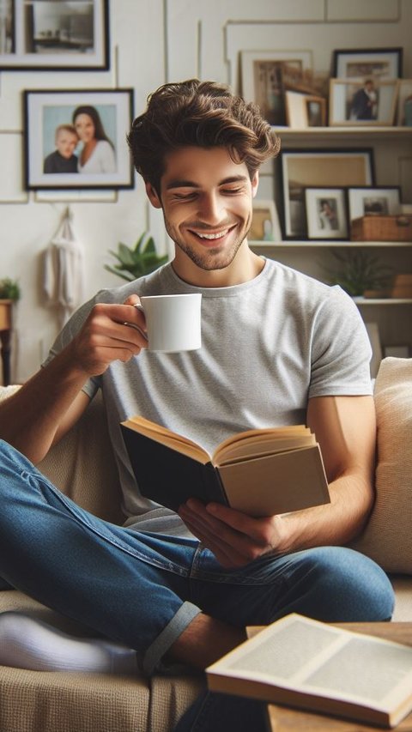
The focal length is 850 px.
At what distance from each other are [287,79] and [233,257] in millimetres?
3252

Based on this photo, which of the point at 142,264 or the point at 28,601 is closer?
the point at 28,601

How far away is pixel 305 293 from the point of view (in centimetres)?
171

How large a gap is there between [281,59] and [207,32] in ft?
1.41

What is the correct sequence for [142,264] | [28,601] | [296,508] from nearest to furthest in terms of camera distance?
[296,508] < [28,601] < [142,264]

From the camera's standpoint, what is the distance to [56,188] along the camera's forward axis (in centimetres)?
465

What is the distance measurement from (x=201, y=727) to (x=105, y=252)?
3788mm

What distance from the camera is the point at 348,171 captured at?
4.69m

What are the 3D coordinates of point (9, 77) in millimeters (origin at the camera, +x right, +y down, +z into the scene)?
(-1064, -1565, 4629)

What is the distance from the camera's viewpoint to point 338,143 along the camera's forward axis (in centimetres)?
470

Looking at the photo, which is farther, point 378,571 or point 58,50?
point 58,50

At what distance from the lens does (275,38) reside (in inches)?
183

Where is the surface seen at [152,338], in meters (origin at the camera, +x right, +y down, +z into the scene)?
(-0.08, -0.04, 1.32)

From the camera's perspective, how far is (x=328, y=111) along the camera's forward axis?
4.66 meters

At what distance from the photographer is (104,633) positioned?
4.24 feet

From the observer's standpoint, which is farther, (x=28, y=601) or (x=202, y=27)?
(x=202, y=27)

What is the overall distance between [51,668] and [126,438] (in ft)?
1.19

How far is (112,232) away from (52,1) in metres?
1.29

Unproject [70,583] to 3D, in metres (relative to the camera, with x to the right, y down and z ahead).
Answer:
(-0.20, 0.32, 1.28)

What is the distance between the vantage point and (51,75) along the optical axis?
15.2 feet

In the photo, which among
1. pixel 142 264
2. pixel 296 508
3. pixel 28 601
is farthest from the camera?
pixel 142 264

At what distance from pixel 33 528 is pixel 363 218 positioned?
139 inches

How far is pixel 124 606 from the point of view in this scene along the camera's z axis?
1.26 meters
